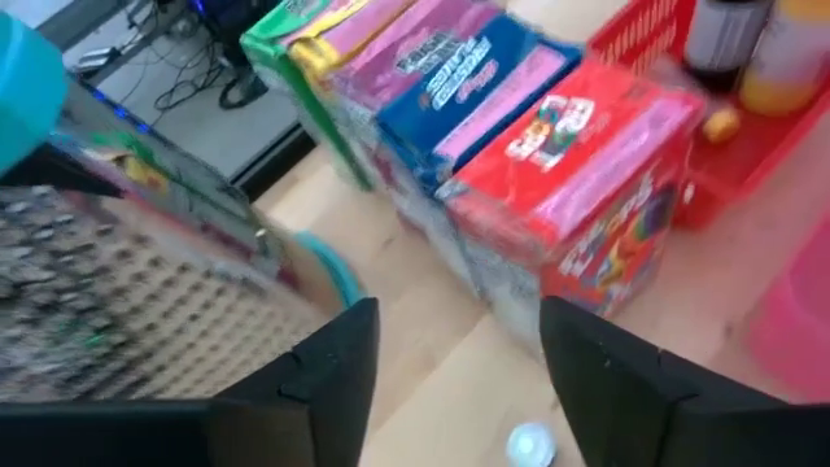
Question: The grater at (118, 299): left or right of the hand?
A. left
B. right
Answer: A.

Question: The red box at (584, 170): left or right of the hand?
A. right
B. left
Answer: A.

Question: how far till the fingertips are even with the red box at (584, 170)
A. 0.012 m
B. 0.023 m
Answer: B.

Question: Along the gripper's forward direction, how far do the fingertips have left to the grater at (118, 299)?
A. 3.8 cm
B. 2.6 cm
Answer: A.

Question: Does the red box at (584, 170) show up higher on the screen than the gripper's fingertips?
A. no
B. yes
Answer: B.

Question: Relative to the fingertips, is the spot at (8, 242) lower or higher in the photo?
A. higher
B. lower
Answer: A.

